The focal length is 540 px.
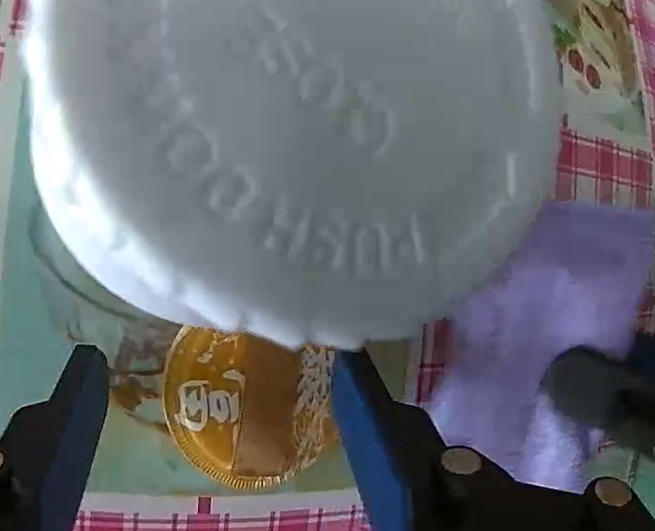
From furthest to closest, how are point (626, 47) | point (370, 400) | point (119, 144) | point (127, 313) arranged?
point (626, 47) > point (127, 313) > point (370, 400) > point (119, 144)

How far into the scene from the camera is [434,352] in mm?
161

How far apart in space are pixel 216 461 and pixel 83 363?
41mm

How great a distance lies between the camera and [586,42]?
0.190 meters

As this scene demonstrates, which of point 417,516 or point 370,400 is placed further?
point 370,400

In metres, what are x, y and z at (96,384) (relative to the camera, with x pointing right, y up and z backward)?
(-0.046, -0.025, -0.102)

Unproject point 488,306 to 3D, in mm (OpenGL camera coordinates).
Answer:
(42, -11, -137)

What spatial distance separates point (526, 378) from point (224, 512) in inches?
3.45

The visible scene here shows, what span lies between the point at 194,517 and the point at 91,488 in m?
0.029

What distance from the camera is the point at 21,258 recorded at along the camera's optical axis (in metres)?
0.116

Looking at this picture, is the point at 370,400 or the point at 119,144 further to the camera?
the point at 370,400

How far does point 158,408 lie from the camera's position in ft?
0.430

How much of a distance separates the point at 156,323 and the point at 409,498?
8.1 cm

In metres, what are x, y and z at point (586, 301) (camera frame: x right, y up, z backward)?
(0.070, -0.011, -0.133)

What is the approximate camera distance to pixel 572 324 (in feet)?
0.436

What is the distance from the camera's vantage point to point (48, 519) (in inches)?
2.61

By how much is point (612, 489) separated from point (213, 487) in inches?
3.97

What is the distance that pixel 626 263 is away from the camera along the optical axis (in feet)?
0.442

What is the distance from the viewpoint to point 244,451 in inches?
4.86

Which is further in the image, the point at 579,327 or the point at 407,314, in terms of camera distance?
the point at 579,327

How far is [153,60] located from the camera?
33mm

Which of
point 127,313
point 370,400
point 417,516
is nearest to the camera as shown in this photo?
point 417,516

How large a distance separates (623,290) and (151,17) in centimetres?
14.0
